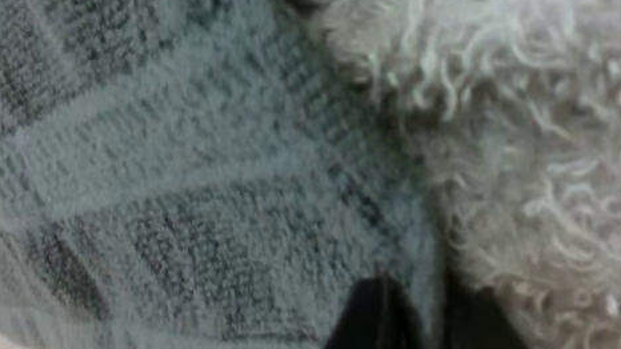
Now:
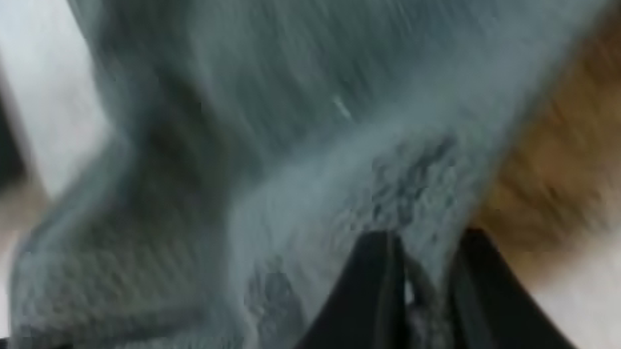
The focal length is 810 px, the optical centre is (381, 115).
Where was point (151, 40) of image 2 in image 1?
out of view
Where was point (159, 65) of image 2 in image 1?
out of view
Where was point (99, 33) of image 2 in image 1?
out of view
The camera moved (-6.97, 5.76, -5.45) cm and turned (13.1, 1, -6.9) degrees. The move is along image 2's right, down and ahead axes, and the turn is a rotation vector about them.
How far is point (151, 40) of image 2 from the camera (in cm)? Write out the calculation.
Match in image 1: out of view, so can't triangulate
Depth ≈ 30.9 cm
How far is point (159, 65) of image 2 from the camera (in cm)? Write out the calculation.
Match in image 1: out of view, so can't triangulate
Depth ≈ 31.0 cm
